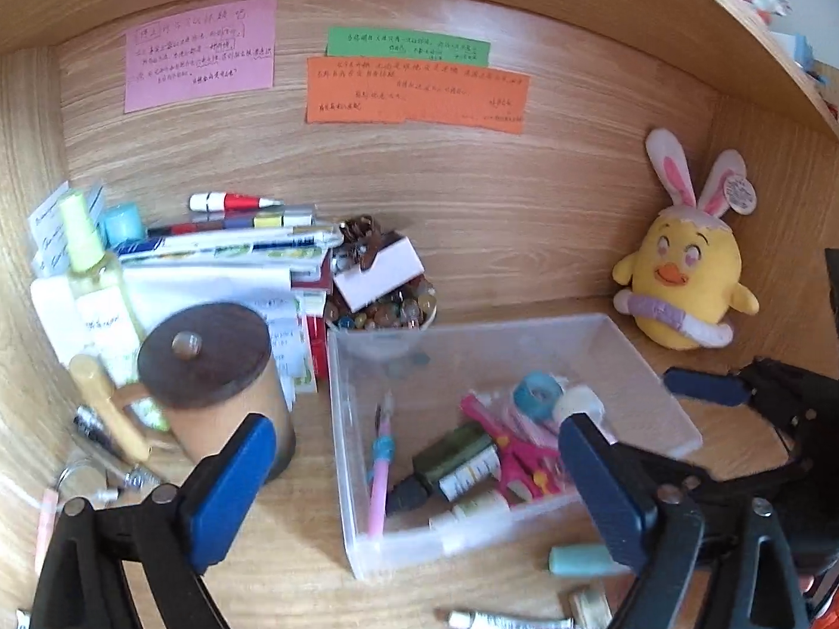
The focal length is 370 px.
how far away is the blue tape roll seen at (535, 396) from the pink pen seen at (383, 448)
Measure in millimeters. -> 121 millimetres
